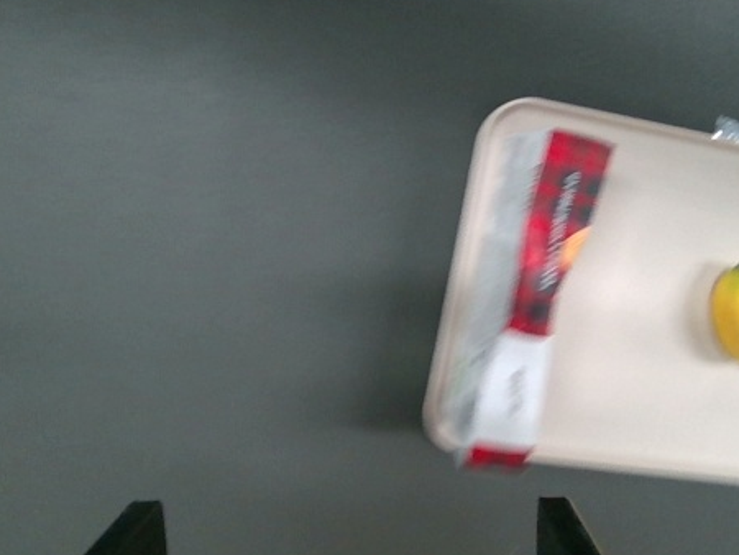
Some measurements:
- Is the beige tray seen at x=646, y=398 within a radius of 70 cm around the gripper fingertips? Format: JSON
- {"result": true}
